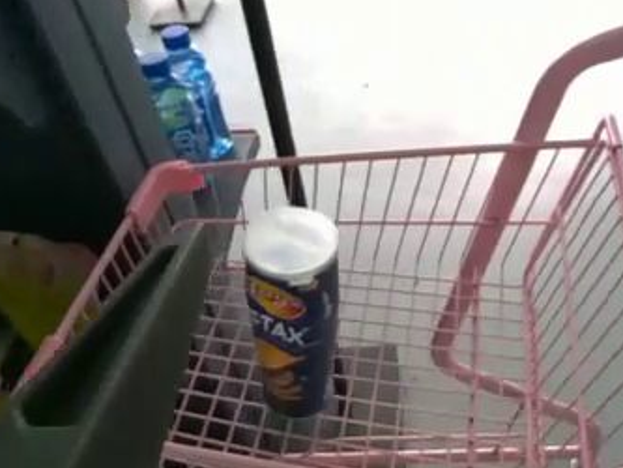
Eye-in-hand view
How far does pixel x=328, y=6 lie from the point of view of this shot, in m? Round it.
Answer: roughly 2.53 m
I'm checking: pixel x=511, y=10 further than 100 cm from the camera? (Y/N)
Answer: Y
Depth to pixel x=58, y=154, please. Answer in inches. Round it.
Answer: roughly 23 in
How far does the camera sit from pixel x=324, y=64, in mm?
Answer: roughly 2263 mm
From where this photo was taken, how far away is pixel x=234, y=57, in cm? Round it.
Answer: roughly 224 cm
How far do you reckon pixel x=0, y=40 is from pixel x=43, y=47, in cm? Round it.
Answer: roughly 4 cm
